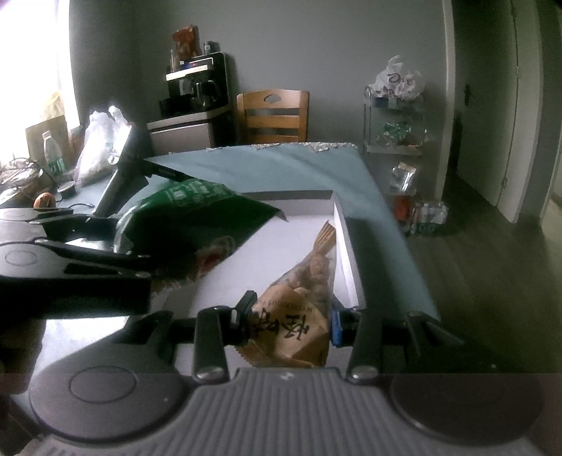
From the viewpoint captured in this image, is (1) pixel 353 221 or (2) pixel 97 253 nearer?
(2) pixel 97 253

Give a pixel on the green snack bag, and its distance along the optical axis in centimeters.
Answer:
(197, 218), 15.3 centimeters

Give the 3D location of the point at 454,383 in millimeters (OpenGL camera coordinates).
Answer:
(39, -35, -45)

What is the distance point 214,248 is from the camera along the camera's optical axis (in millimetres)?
167

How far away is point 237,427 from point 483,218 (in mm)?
2308

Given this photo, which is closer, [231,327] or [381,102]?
[231,327]

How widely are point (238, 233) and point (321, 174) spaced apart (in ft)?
1.216

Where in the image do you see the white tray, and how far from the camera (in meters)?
[346, 245], 0.251 meters

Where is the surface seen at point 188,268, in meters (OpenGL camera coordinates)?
(-0.064, -0.022, -0.159)

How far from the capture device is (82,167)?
640 mm

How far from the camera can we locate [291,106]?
49.03 inches

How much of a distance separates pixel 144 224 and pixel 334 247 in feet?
0.367

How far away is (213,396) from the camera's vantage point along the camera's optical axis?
46 mm

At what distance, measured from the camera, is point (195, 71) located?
1225 millimetres

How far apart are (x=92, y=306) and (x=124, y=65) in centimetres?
184.3

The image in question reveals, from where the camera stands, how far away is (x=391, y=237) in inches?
12.31

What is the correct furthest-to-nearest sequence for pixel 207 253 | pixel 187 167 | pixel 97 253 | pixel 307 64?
pixel 307 64, pixel 187 167, pixel 207 253, pixel 97 253

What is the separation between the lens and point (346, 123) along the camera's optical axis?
1.427 meters

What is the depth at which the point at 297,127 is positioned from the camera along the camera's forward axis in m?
1.292
